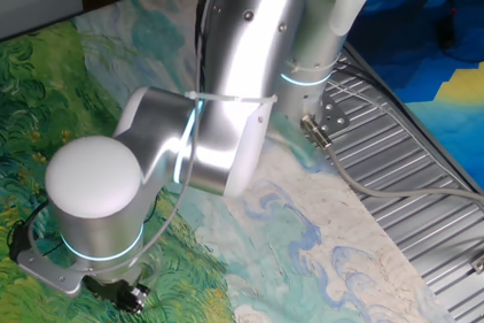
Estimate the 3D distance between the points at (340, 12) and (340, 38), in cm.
9.4
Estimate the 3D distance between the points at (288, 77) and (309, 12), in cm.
16.2
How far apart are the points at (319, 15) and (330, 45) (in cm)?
7.8
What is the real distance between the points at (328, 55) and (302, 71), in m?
0.059
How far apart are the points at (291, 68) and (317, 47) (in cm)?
7.6
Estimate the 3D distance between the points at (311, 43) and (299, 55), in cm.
3.9
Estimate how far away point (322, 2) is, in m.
0.902
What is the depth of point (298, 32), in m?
0.989
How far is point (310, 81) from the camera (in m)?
1.073
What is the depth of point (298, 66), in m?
1.043
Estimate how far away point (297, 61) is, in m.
1.035
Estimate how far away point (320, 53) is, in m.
1.005
